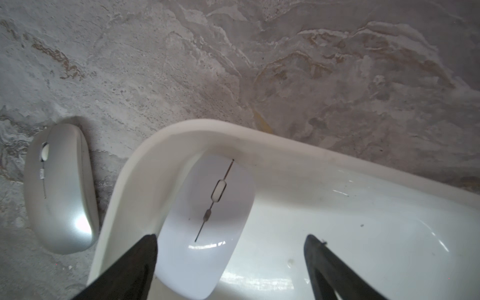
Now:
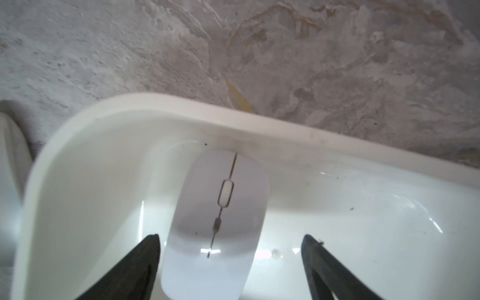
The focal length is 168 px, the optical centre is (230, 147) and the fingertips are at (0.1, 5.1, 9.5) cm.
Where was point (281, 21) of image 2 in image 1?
[299, 65]
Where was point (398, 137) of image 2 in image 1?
[402, 163]
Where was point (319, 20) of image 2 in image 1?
[330, 65]
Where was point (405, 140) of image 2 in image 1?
[409, 166]
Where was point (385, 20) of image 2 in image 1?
[386, 67]
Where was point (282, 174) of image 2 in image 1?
[297, 189]
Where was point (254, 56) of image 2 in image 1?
[276, 90]
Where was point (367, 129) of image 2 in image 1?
[373, 154]
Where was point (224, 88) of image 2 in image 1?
[250, 115]
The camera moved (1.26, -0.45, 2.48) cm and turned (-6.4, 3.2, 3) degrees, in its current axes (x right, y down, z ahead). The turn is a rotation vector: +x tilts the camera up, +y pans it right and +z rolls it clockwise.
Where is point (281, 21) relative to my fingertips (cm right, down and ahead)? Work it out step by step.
Match in image 1: (299, 65)
Lens distortion: small, but non-square pixels can throw off triangulation
Depth ≈ 11.9 cm
Right of the camera ≈ 3.7 cm
Down from the camera ≈ -8.4 cm
Offset = (right, down, depth) - fingertips = (3.7, -8.4, 11.9) - (0.1, 5.1, 9.5) = (3.6, -13.5, 2.4) cm
Between the fingers? no
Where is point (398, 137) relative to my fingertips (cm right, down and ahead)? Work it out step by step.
Match in image 1: (402, 163)
Lens distortion: small
With the camera's turn undone = (402, 163) rotated by (6.4, -3.2, -3) degrees = (384, 136)
Shift in x = 384 - 398 = -14 px
Pixels from centre = 384 - 230 = 154 px
Depth = (focal length · move right - pixels from centre · move ahead) / shift = (168 · 1.26 - 154 · 2.48) / (-14) = (211.68 - 381.92) / (-14) = -170.24 / (-14) = 12.2 cm
Right of the camera = (x - centre x) · depth / focal length = (398 - 230) · 12.2 / 168 = 12.2 cm
Down from the camera = (y - centre y) · depth / focal length = (137 - 147) · 12.2 / 168 = -0.7 cm
Offset = (right, down, depth) - fingertips = (12.2, -0.7, 12.2) - (0.1, 5.1, 9.5) = (12.1, -5.8, 2.7) cm
Between the fingers? no
